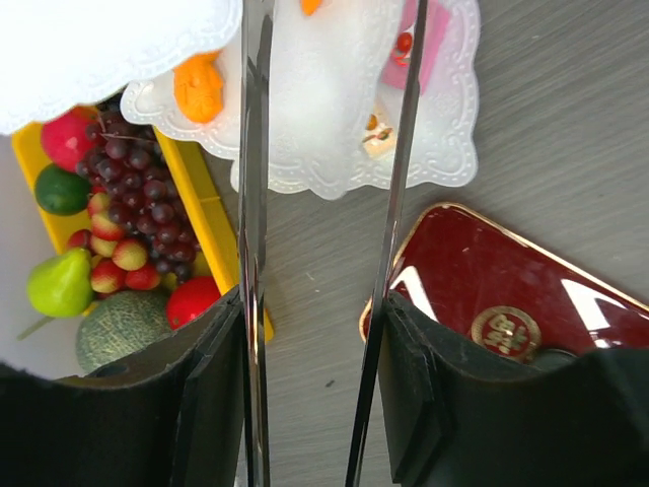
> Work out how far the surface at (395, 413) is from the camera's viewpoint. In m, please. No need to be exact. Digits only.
0.11
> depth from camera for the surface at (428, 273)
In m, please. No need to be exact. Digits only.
0.37
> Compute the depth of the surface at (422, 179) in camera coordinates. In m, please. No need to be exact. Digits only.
0.34
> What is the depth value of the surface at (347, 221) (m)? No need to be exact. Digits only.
0.40
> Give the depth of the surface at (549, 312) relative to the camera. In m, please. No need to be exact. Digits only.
0.34
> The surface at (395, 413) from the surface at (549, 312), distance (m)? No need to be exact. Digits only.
0.29
